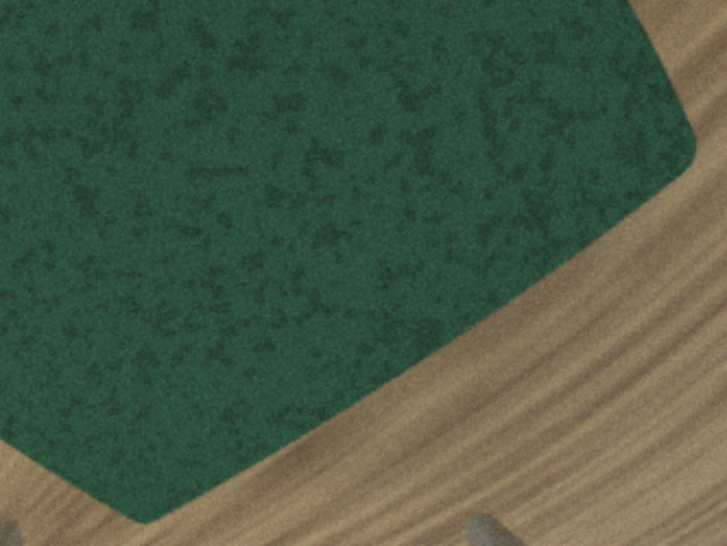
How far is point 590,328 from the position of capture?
11.0 centimetres

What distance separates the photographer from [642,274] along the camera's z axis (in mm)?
104

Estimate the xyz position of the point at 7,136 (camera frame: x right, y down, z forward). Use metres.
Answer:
(-0.034, -0.015, 0.046)

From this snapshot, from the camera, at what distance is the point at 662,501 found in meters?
0.15

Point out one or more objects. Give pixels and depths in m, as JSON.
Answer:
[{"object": "sponge", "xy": [252, 140], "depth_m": 0.050}]

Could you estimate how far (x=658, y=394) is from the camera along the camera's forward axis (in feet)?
0.41

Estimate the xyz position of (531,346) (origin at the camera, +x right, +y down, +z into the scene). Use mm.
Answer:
(35, 14, 111)

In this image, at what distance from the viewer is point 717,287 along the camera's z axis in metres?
0.11

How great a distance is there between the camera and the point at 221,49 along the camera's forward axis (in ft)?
0.15

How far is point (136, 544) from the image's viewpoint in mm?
140

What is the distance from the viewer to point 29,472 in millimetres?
120
